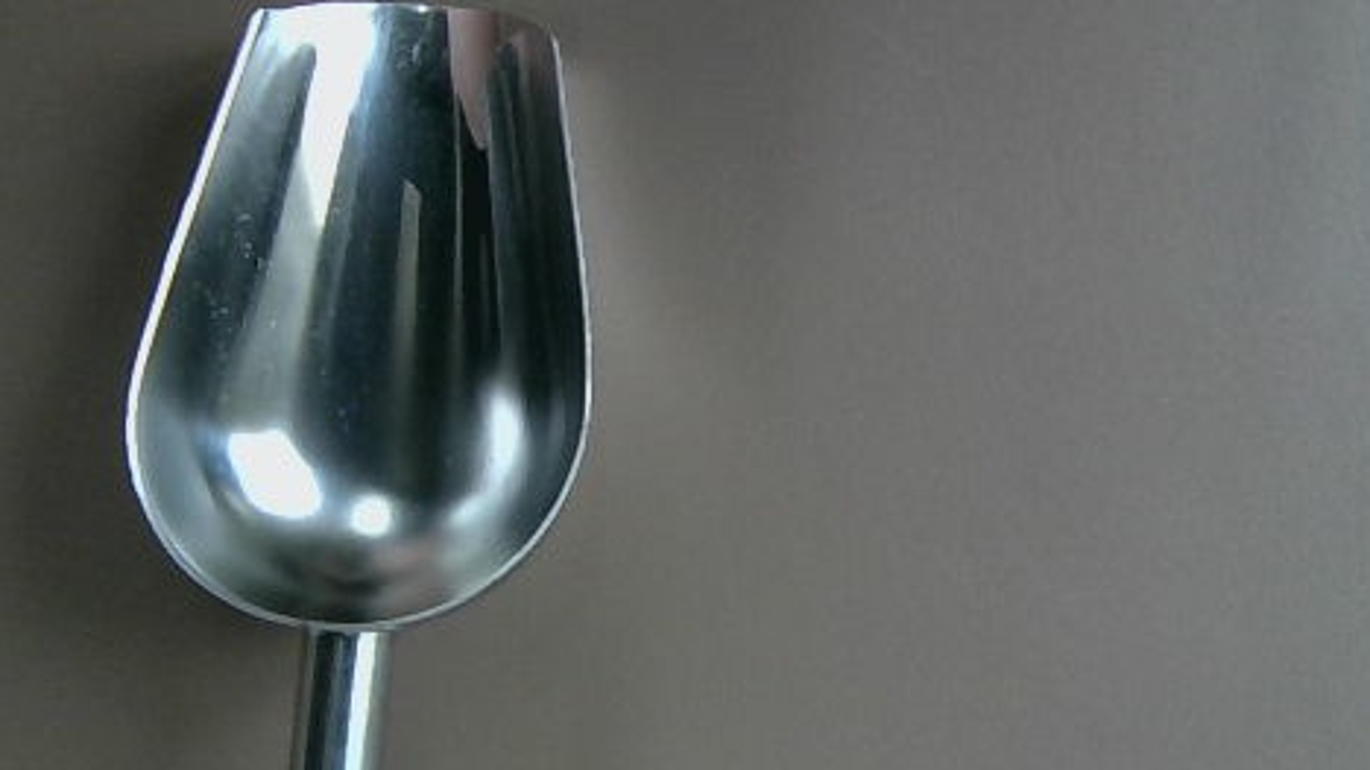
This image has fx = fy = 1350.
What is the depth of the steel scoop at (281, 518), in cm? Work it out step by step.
True span ≈ 7.9 cm
Opposite edges: (129, 472), (493, 584)
Span in pixels = √((493 − 129)² + (584 − 472)²) = 381 px
Distance = focal length × true span / span in pixels = 1350 × 7.9 / 381 = 28.0 cm
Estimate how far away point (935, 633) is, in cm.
32.9
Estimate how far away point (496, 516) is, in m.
0.299
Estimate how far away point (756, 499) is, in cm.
32.8
